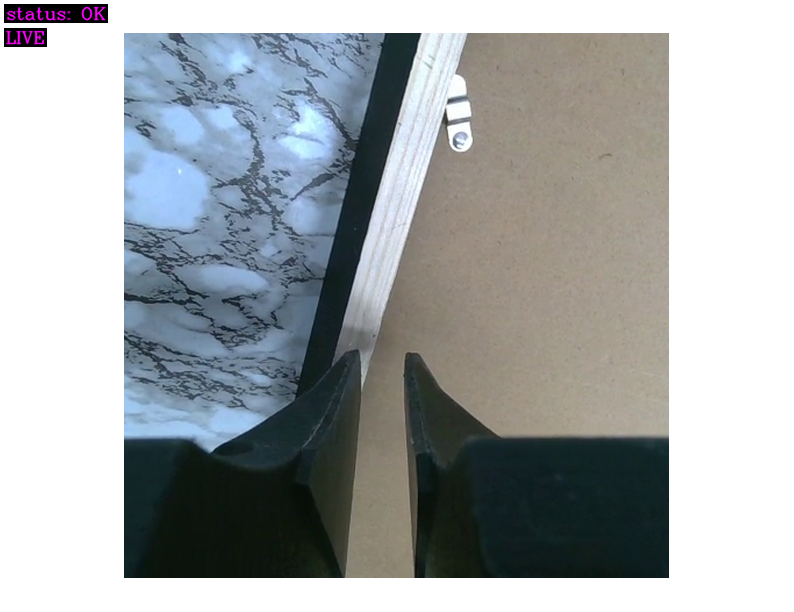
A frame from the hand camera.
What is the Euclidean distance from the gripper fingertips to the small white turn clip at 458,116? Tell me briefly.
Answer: Around 3.4 inches to the small white turn clip at 458,116.
